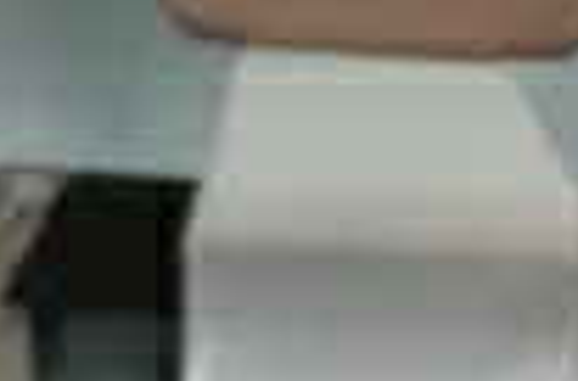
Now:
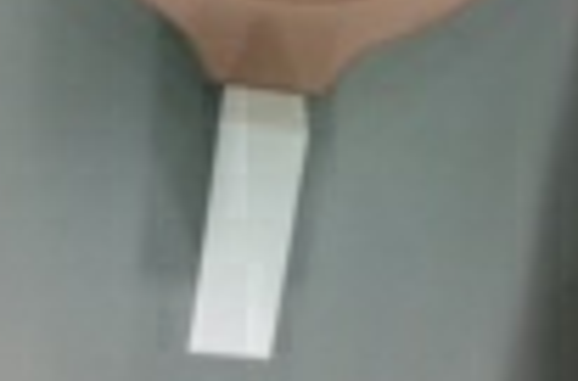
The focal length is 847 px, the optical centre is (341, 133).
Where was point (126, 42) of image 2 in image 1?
out of view
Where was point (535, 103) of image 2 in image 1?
out of view
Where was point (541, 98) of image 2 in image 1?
out of view
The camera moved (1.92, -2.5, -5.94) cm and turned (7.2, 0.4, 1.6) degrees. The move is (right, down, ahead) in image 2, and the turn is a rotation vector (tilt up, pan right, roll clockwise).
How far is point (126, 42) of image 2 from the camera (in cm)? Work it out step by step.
Same point in image 1: out of view, so can't triangulate
Depth: about 21.8 cm
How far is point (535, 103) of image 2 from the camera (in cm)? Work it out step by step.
Same point in image 1: out of view, so can't triangulate
Depth: about 23.2 cm
